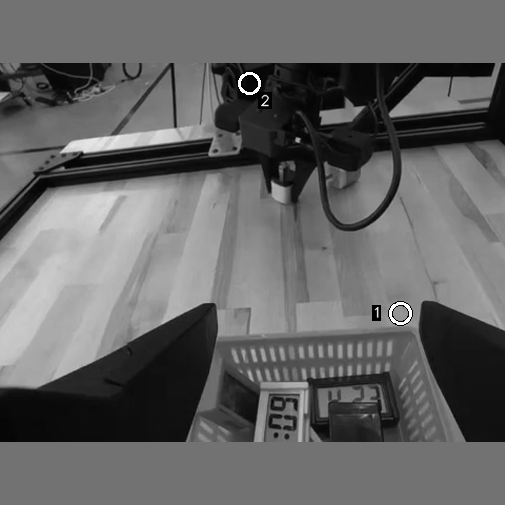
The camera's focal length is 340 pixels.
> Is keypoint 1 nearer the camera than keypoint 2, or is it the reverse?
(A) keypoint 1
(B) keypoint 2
(A) keypoint 1
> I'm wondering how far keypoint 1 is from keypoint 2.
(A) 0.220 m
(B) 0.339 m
(B) 0.339 m
